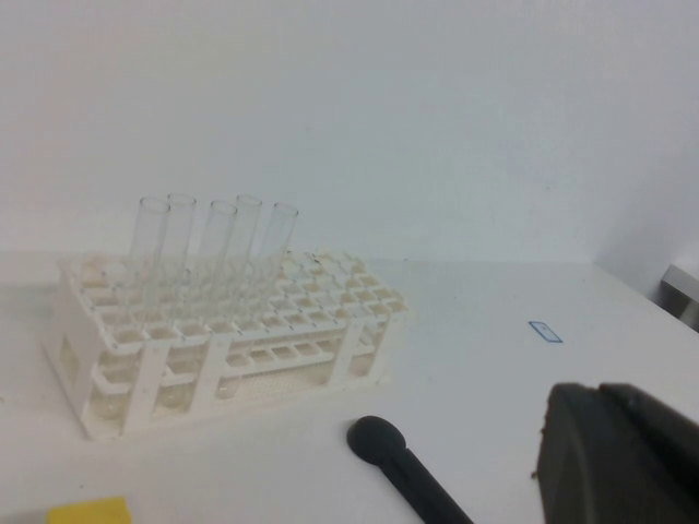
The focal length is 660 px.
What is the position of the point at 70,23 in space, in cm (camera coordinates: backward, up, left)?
(-50.1, 18.6, 20.4)

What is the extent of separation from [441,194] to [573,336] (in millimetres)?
220

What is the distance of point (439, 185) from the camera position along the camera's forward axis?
2.478 feet

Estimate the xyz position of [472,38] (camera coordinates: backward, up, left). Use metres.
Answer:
(-0.677, 0.236, -0.132)

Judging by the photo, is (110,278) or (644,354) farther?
(644,354)

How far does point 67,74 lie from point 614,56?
0.60 m

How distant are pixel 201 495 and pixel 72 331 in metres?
0.13

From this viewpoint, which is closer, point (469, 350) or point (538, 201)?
point (469, 350)

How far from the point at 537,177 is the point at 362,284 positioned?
0.39m

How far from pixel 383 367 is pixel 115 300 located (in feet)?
0.72

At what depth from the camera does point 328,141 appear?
0.66 metres

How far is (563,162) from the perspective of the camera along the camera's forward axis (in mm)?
832

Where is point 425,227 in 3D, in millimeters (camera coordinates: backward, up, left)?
(-778, 51, -98)

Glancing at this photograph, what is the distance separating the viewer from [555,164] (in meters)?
0.83

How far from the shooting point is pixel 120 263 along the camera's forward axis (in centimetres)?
45.4

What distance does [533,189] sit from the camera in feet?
2.73

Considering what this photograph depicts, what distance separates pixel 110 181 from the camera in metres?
0.57

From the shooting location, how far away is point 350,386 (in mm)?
529

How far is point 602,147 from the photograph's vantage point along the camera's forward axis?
852 millimetres

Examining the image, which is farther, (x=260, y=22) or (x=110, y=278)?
(x=260, y=22)

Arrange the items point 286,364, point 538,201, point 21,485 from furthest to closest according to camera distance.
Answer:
point 538,201 > point 286,364 > point 21,485

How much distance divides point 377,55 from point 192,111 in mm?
186

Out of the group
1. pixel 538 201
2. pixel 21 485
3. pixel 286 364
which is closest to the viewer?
pixel 21 485
